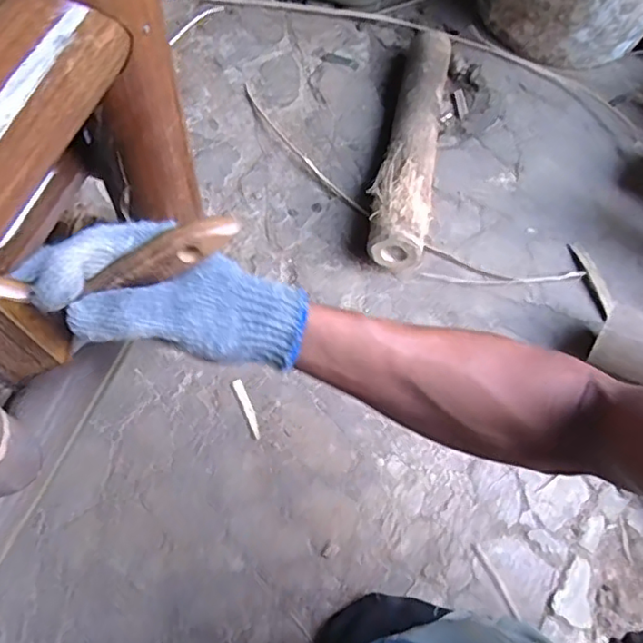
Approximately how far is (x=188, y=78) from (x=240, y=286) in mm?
614

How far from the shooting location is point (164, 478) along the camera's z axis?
24.33 inches

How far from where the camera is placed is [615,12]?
2.488 feet

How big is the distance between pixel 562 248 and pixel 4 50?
67.3 centimetres

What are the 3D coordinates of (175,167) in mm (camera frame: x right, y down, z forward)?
(-102, -108, 400)

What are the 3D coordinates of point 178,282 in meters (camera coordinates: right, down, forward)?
(-0.081, -0.022, 0.325)

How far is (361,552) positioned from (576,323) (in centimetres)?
37.2

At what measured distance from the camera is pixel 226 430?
642mm

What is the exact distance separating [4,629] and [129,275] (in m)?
0.446

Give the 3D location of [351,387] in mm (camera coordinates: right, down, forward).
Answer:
(19, 43, 381)

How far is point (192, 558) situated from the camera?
589 millimetres

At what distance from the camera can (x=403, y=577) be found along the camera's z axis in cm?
60.0

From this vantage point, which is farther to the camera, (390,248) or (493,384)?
(390,248)

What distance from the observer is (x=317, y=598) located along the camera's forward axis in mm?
584

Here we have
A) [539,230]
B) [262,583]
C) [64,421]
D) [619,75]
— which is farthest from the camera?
[619,75]

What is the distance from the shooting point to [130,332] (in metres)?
0.314

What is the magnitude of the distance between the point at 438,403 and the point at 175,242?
0.190 meters

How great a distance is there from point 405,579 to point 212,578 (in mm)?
195

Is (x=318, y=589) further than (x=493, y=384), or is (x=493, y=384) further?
(x=318, y=589)

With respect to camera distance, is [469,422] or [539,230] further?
[539,230]

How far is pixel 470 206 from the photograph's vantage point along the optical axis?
77.4cm

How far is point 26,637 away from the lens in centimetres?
55.0

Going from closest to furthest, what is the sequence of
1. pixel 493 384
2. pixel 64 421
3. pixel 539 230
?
pixel 493 384
pixel 64 421
pixel 539 230
